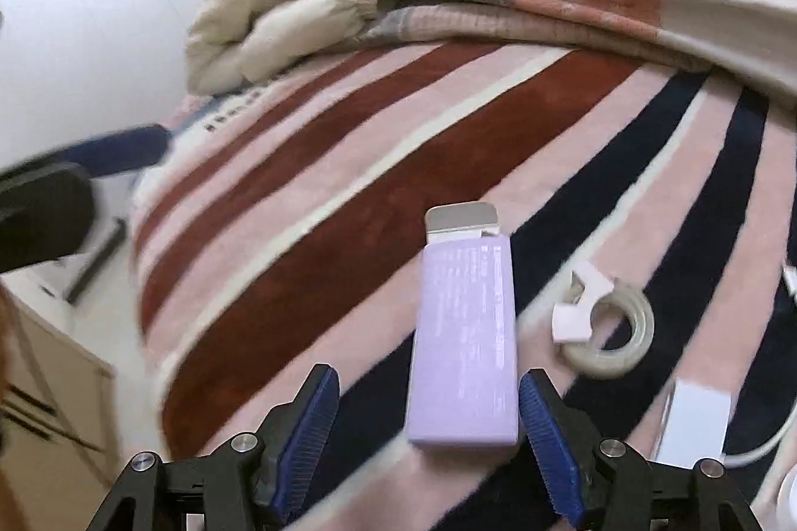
[request] If someone blew on the tape roll from the side facing the middle of the photo, which way would it drift in the image, right or left?
[reply] right
[request] Where would the tape roll land, top or bottom, once the image is given a quarter-turn clockwise?
[reply] bottom
